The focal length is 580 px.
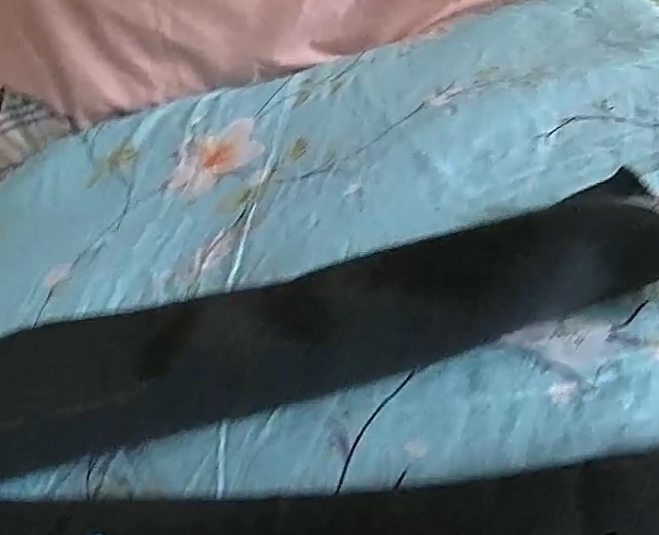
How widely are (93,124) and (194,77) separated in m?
0.132

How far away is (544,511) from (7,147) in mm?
718

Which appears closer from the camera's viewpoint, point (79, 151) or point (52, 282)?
point (52, 282)

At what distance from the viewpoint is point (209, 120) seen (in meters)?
0.547

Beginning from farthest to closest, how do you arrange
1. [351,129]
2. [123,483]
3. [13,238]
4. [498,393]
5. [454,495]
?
[13,238], [351,129], [123,483], [498,393], [454,495]

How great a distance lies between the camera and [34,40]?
0.558 metres

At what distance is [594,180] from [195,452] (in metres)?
0.227

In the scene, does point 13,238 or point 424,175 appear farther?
point 13,238

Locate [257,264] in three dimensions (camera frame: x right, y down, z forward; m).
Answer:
(-0.042, -0.002, 0.340)

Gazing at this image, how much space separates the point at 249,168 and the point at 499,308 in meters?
0.306

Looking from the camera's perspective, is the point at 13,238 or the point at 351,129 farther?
the point at 13,238

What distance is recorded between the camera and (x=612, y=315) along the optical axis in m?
0.194

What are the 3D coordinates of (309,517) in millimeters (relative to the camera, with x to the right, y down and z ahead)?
(-7, 76, 167)

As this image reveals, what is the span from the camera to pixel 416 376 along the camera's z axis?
8.37 inches

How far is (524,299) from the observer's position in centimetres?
19.2

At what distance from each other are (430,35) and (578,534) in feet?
1.599

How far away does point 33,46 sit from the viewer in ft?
1.847

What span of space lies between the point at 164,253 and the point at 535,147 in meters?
0.267

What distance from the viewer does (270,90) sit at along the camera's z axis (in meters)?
0.547

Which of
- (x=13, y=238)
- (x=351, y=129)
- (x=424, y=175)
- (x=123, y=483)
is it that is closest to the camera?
(x=123, y=483)

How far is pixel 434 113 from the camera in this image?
384 mm

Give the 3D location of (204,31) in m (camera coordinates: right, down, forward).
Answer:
(-0.128, -0.248, 0.560)

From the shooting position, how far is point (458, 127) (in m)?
0.355
